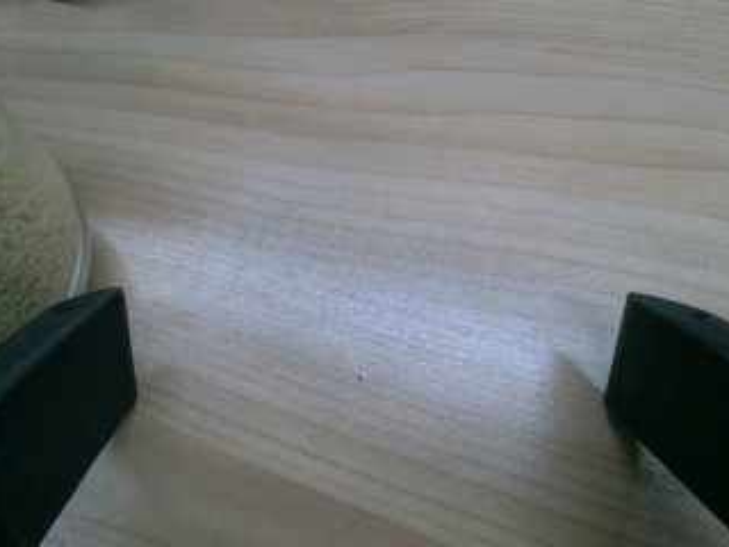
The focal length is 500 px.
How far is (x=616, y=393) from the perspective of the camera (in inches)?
3.00

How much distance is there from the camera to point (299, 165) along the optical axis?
98mm

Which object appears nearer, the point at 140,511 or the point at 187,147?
the point at 140,511

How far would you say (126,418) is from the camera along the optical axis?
0.07m

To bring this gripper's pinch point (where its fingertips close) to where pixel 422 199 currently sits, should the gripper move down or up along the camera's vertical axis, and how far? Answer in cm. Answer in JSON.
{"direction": "up", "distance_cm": 2.1}

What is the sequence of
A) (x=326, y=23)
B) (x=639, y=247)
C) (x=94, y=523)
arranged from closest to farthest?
1. (x=94, y=523)
2. (x=639, y=247)
3. (x=326, y=23)

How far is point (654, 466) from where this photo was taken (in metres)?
0.08

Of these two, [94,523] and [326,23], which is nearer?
[94,523]

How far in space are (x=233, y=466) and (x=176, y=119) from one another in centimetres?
7.0

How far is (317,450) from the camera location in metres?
0.07

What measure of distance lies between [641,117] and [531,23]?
35mm

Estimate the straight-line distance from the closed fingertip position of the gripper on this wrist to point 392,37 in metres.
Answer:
0.06

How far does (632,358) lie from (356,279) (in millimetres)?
43

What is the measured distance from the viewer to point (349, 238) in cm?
9.1

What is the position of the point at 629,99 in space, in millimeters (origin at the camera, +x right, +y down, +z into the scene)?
(58, -38, 113)

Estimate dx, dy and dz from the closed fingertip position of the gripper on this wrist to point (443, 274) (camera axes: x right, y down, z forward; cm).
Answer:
(1.4, -0.6, -2.3)

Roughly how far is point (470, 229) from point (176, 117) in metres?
0.06

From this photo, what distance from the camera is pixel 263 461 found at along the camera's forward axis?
0.237 ft

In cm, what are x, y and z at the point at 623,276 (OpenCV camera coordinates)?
(4.6, 0.1, 9.2)

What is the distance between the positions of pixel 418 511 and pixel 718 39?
12.8 cm

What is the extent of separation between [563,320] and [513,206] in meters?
0.02

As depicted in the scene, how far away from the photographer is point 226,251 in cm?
8.8

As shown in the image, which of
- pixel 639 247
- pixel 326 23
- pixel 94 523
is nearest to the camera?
pixel 94 523

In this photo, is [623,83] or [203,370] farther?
[623,83]

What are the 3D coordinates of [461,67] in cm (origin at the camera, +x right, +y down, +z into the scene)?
(2.2, -4.7, 11.4)

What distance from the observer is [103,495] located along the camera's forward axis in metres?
0.07

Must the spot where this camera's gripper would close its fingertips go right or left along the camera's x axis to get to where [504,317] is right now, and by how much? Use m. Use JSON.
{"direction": "right", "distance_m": 0.024}
